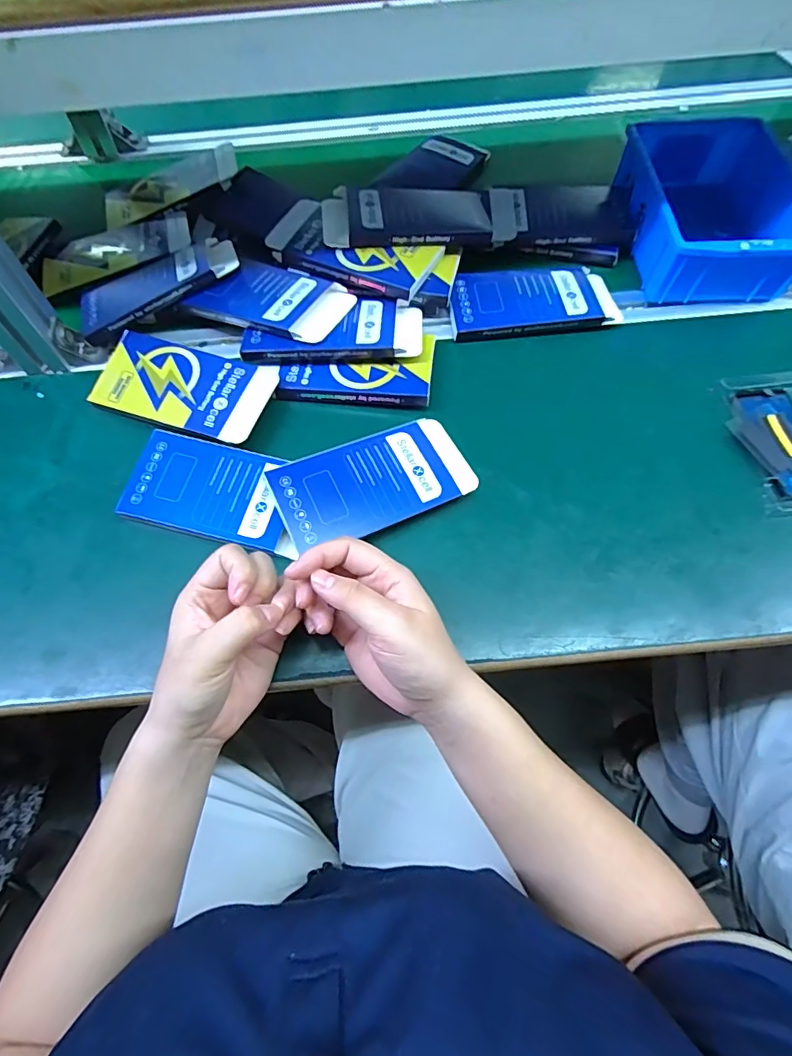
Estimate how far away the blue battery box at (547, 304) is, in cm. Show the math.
Edges: (450, 308), (610, 293)
Physical span ≈ 15.2 cm
Span in pixels = √((610 - 450)² + (308 - 293)²) = 161 px
Focal length ≈ 500 px
Distance from the camera = focal length · physical span / span in pixels = 500 · 15.2 / 161 = 47.2 cm
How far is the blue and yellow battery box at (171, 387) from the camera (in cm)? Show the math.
Edges: (105, 364), (265, 408)
Physical span ≈ 14.2 cm
Span in pixels = √((265 - 105)² + (408 - 364)²) = 166 px
Distance from the camera = focal length · physical span / span in pixels = 500 · 14.2 / 166 = 42.8 cm
